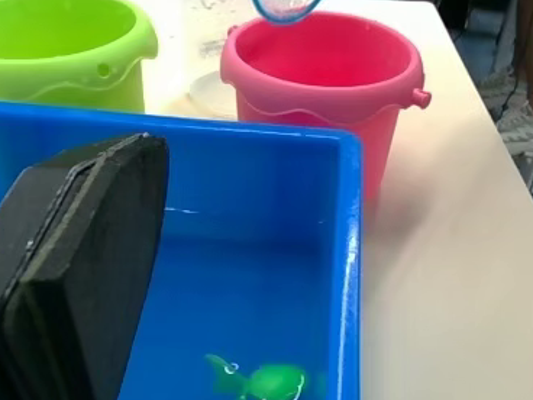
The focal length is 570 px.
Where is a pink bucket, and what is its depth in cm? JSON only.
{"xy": [330, 71], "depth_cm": 39.9}
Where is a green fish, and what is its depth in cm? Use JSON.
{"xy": [275, 386], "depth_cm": 23.1}
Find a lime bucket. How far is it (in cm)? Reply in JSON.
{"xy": [2, 38], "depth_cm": 37.2}
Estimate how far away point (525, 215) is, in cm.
38.0
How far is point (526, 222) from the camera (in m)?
0.38
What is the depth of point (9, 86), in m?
0.30
